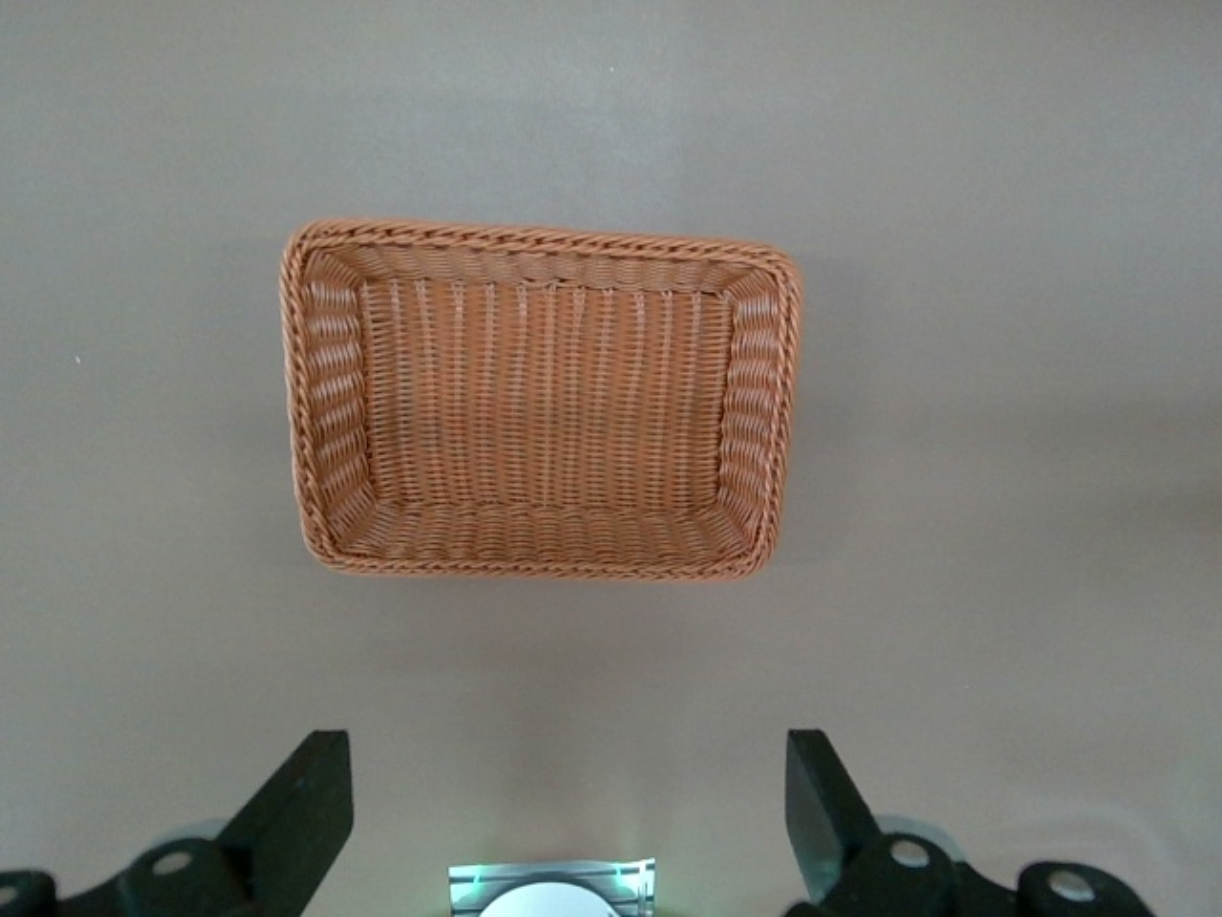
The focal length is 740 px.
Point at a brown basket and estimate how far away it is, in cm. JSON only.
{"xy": [524, 402], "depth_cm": 56.3}
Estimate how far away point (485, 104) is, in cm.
51.0
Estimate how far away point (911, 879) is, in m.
0.098
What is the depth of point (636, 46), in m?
0.507
